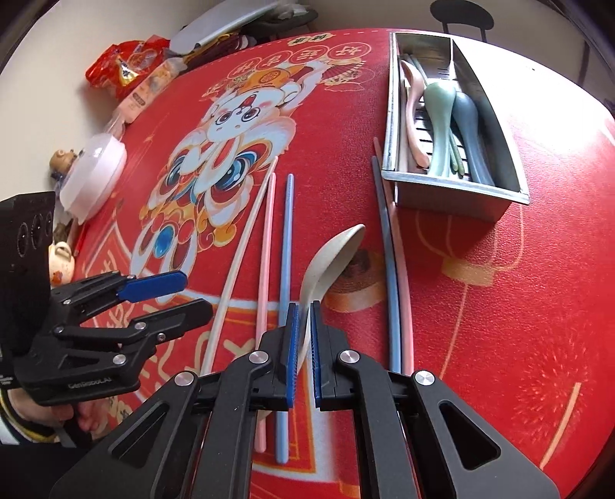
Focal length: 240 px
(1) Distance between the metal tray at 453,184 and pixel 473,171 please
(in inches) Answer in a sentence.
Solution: Going straight from the metal tray at 453,184 to pixel 473,171 covers 2.3 inches.
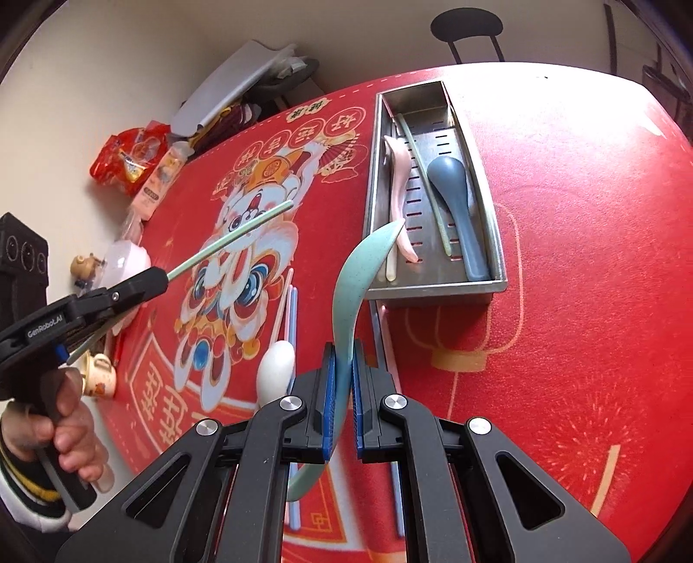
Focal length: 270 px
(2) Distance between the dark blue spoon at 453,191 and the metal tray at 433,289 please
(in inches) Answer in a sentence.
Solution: Going straight from the dark blue spoon at 453,191 to the metal tray at 433,289 covers 4.1 inches.
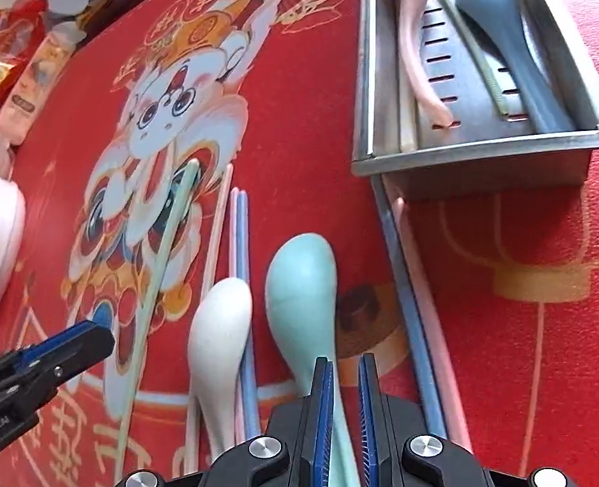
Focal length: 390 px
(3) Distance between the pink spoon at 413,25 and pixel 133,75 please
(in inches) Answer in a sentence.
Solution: Going straight from the pink spoon at 413,25 to pixel 133,75 covers 13.7 inches.
